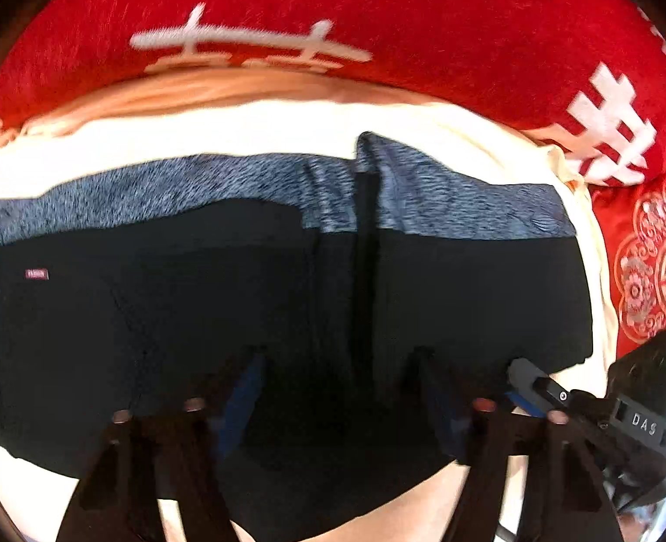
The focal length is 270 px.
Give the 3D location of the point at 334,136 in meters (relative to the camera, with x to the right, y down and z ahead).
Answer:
(0.001, -0.094, 0.171)

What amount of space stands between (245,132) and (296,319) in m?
0.126

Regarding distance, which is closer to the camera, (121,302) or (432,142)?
(121,302)

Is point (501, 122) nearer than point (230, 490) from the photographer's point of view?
No

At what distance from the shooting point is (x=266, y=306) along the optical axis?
12.1 cm

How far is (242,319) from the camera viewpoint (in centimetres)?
11.8

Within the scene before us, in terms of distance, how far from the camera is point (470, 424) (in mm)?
64

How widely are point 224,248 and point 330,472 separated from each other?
0.125m

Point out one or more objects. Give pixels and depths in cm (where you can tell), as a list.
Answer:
- cream sheet [250,131]: 15.7 cm
- blue-grey patterned band [206,188]
- red embroidered cushion [651,262]

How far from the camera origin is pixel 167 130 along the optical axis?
0.460ft

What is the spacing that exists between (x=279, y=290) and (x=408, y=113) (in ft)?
0.596

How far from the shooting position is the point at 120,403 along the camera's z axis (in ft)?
0.299

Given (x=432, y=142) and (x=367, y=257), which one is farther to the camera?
(x=432, y=142)

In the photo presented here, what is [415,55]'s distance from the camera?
15.9cm

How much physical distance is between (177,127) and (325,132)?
0.105 metres

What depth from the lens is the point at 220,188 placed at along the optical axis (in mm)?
135

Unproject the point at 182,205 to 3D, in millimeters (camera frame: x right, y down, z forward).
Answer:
(-81, -35, 126)

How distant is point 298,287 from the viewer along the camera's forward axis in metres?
0.127
